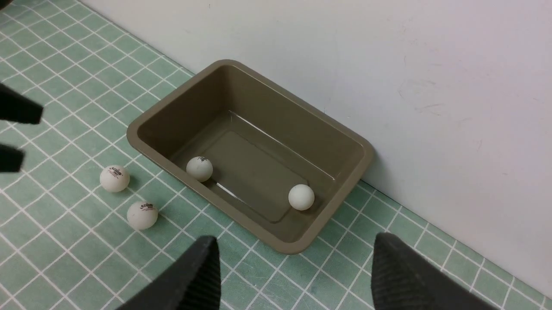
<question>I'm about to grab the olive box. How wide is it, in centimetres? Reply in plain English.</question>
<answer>Maybe 30.5 cm.</answer>
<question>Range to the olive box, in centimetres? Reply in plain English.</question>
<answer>62.3 cm or so.</answer>
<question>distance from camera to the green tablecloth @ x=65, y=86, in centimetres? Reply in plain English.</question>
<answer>It's roughly 69.3 cm from the lens.</answer>
